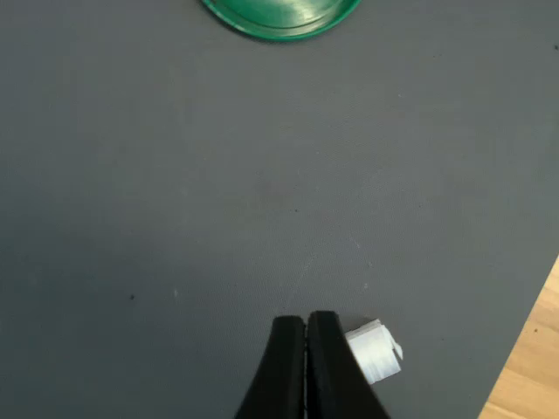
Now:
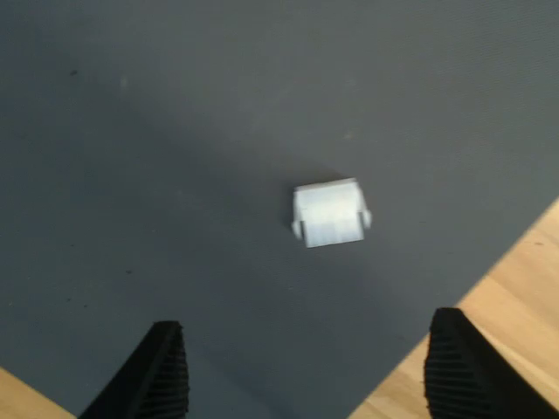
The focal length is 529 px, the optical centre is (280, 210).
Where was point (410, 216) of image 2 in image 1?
[426, 335]
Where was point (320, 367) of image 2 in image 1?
out of view
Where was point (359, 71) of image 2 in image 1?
[353, 236]
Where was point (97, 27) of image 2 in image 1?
[143, 261]
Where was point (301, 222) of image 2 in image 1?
hidden
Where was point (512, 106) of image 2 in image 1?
[475, 230]
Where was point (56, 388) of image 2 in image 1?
out of view
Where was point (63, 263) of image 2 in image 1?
out of view
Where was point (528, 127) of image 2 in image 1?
[492, 242]
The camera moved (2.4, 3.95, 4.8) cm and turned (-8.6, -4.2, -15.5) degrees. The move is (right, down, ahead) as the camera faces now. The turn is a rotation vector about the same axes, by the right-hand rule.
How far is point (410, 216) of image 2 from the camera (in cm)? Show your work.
Same point in image 1: (426, 335)
Lens distortion: small
With the camera's turn undone = (426, 335) rotated by (8.6, 4.2, 15.5) degrees = (435, 295)
Disparity in y = 295 − 216 = 79 px
Pixels from centre = 295 − 210 = 85 px
Depth = (focal length × move down − pixels from centre × move ahead) ÷ disparity = (529 × 3.95 − 85 × 4.8) ÷ 79 = (2089.55 − 408) ÷ 79 = 1681.55 ÷ 79 = 21.3 cm
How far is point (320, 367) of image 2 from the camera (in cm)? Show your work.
Same point in image 1: out of view, so can't triangulate
Depth ≈ 23.3 cm
